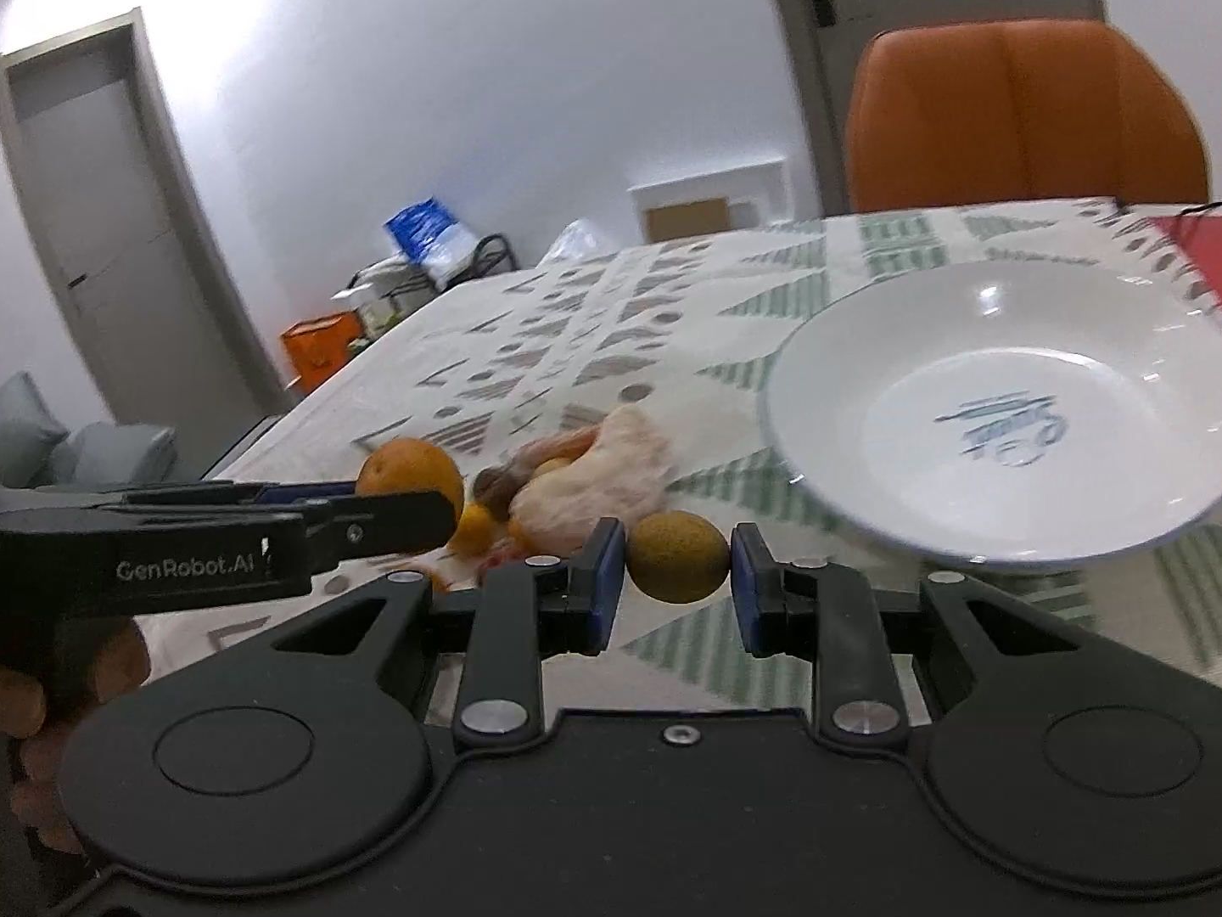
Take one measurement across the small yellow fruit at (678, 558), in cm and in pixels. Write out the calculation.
Actual size ≈ 2.0 cm
Endpoints: (678, 511), (678, 603)
Apparent size = 603 - 511 = 92 px
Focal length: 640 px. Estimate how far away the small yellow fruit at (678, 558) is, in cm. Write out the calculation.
Depth = focal length × actual size / apparent size = 640 × 2.0 / 92 = 13.9 cm
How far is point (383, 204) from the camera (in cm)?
201.8
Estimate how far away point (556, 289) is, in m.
0.548
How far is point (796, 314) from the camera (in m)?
0.377
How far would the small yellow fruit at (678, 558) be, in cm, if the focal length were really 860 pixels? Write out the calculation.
Depth = focal length × actual size / apparent size = 860 × 2.0 / 92 = 18.7 cm
